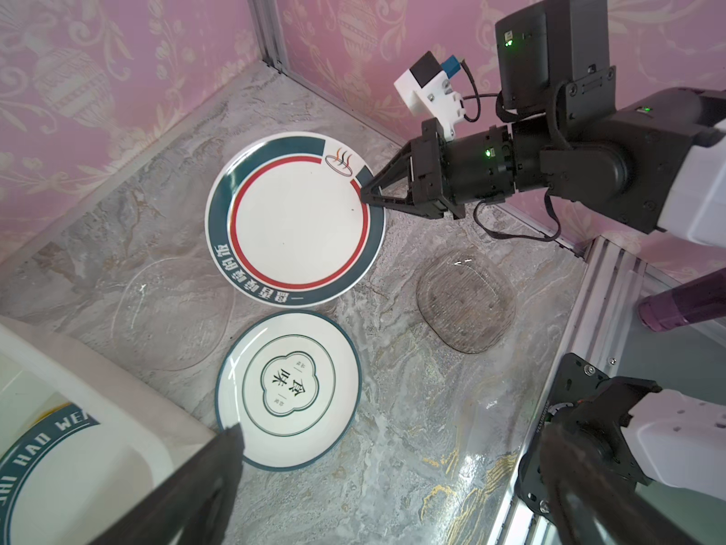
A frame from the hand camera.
1. Would you say the cream plate at pixel 290,375 is left or right of the gripper? Answer in a sentence.
I'm going with left.
2. how far do the fingers have to go forward to get to the cream plate at pixel 290,375
Tell me briefly.
Approximately 24.3 centimeters.
